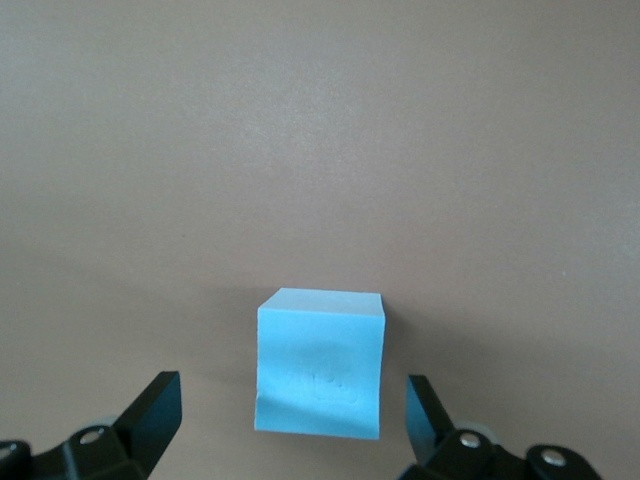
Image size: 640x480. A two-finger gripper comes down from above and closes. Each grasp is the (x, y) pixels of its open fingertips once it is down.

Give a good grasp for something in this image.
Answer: [[250, 346], [398, 358]]

